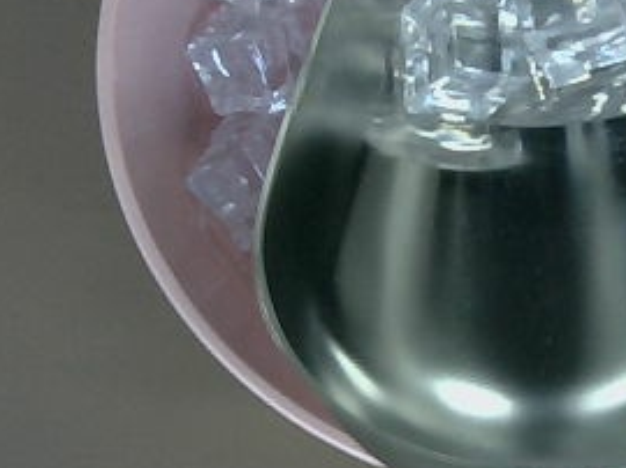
Q: How much depth separates the point at (253, 306) from the point at (82, 207)? Tell me briefly.
A: 9.1 centimeters behind.
Q: How far is the point at (258, 344) from the point at (608, 117)? Tell me briefly.
A: Close to 11.7 centimeters.
Q: Give me the depth of the point at (302, 26). Tell me briefly.
A: Close to 27.4 centimeters.
Q: The point at (270, 311) from the point at (253, 306), distance? Tell me briefly.
A: The distance is about 10.1 centimeters.
Q: In this image, which is closer: the point at (270, 311) or the point at (198, 429)? Tell me briefly.
A: Pretty sure it's the point at (270, 311).
Q: does the point at (608, 117) sit further than 10 centimeters away from the lens
A: yes
Q: I want to know how far the point at (258, 344) is from the camera. Tell me briefly.
A: It's about 23.5 centimeters away.
